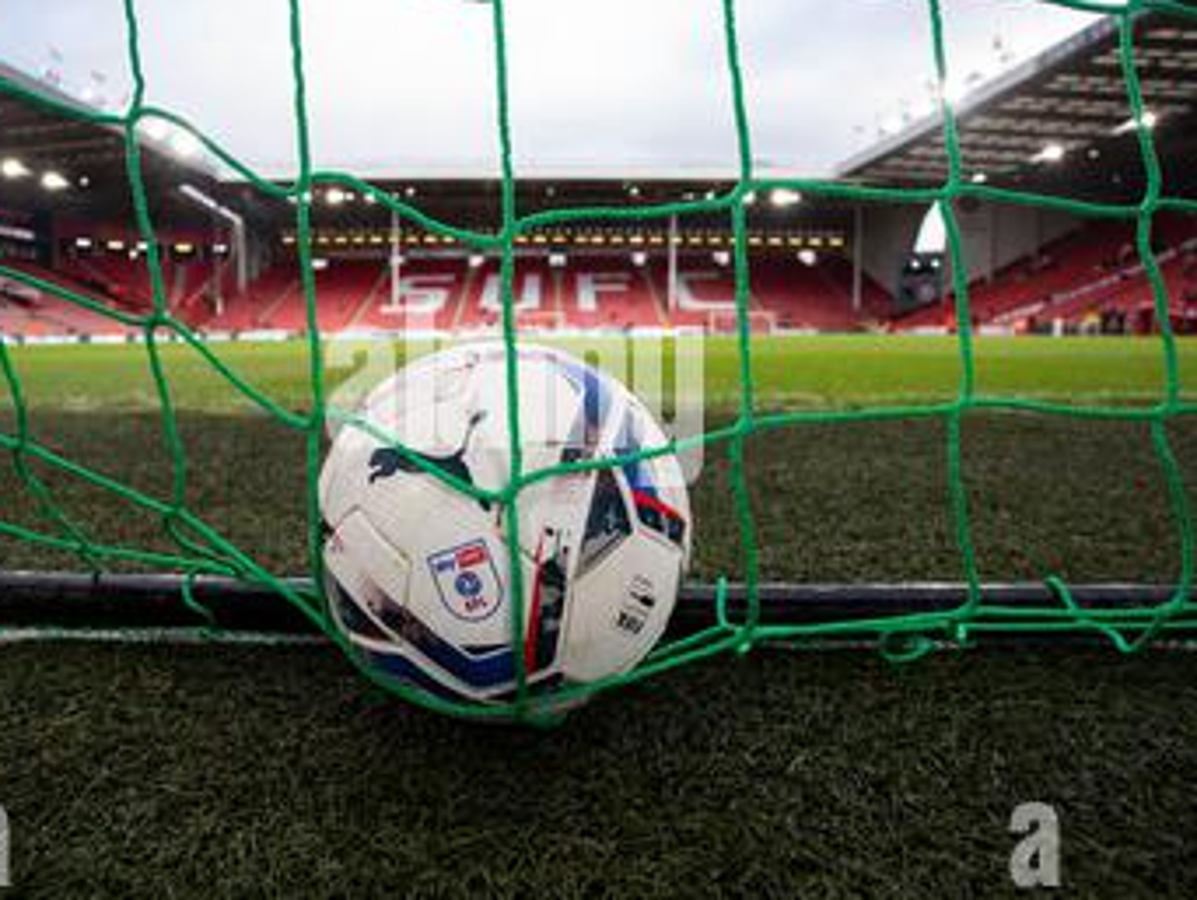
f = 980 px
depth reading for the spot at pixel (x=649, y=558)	24 inches
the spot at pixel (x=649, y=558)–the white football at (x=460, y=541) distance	5 inches
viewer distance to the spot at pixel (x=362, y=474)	24 inches
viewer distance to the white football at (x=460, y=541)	23 inches
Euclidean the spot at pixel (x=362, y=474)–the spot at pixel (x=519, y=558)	5 inches
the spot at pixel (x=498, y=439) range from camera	23 inches
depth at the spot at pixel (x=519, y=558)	22 inches
